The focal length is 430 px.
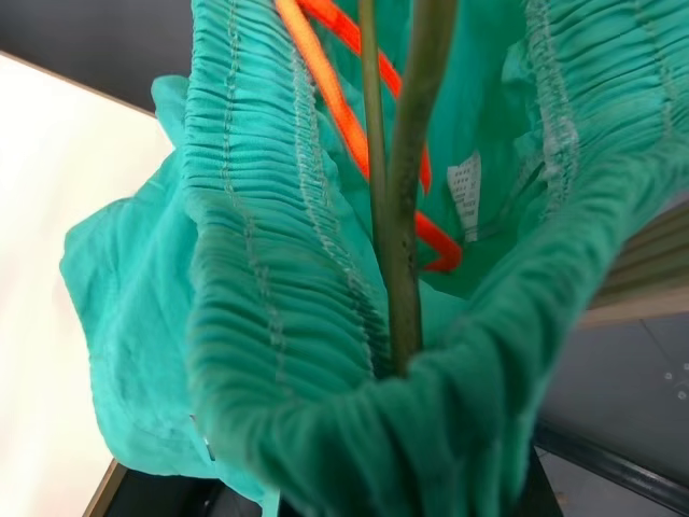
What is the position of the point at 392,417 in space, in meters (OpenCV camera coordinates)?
(0.009, 0.026, 0.069)

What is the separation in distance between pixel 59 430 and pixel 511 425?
28.2 cm

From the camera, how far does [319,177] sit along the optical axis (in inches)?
4.34

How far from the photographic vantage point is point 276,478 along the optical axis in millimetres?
65

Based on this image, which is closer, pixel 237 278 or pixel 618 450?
pixel 237 278

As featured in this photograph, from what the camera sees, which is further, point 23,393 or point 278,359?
point 23,393

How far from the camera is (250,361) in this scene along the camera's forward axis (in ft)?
0.273

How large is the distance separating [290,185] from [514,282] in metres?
0.057

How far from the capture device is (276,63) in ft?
0.379

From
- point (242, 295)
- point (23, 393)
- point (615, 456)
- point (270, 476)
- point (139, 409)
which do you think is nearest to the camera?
point (270, 476)

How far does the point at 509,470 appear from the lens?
7.4 cm

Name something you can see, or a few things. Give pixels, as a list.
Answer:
- wire hanger [405,194]

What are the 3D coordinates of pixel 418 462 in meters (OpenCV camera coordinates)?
(0.013, 0.035, 0.071)

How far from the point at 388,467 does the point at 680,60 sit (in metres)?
0.099

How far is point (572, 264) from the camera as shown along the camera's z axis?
0.084 meters

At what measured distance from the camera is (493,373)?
0.251 ft

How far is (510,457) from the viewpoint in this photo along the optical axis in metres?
0.075
